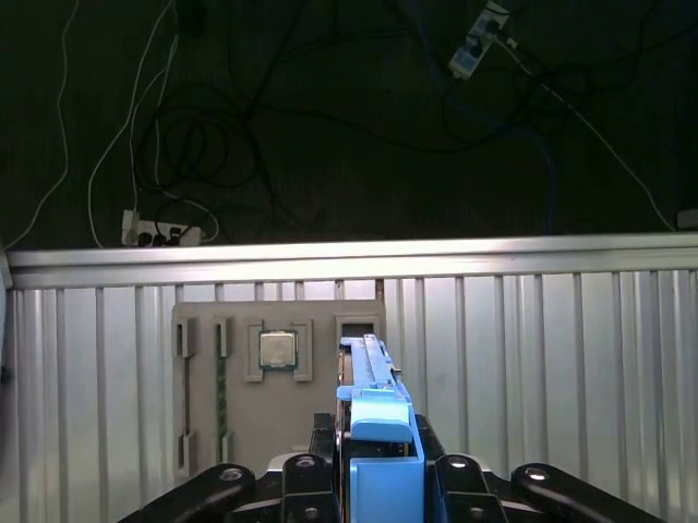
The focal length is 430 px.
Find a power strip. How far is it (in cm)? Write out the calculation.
Pixel: (139, 233)
Edge pixels: (122, 228), (201, 228)
Size in the image = 201 - 122 = 79 px
Actual size ~ 21.9 cm
Distance = focal length * actual size / size in the image = 430 * 21.9 / 79 = 119.2 cm
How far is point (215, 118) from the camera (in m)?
1.28
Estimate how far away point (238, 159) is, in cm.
128.2
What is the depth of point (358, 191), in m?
1.28
